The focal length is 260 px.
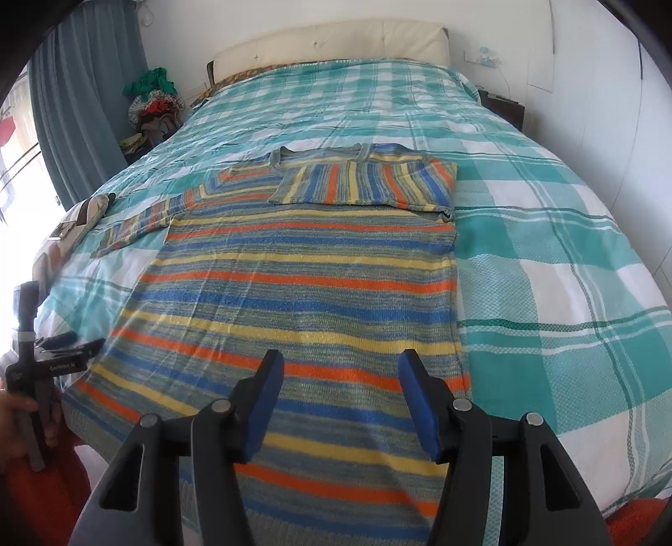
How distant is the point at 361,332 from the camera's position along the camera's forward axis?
0.598ft

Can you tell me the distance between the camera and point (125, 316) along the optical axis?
222mm

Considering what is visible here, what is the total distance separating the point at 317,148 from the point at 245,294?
0.343 metres

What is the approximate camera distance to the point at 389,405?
14.5 cm

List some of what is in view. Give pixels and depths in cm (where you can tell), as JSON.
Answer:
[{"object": "striped sweater", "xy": [303, 294], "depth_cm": 21.1}, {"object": "headboard", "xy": [331, 40]}]

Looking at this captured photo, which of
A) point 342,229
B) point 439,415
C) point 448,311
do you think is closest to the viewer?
point 439,415

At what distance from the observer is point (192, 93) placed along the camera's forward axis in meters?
1.523

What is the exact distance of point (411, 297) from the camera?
0.196 metres

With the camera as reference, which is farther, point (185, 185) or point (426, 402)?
point (185, 185)

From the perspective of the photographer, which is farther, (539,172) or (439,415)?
(539,172)

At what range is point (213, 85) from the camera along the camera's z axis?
1.282 meters

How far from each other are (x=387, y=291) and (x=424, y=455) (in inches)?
4.93

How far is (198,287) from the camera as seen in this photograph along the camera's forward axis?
0.231 m

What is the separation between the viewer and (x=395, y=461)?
0.399 ft

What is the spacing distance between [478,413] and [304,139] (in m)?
0.570

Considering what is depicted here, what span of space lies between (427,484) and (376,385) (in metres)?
0.072

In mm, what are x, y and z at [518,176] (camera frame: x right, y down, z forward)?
(281, -177, 305)

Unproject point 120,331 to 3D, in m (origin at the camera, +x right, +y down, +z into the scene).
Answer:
(-0.244, 0.047, 0.207)
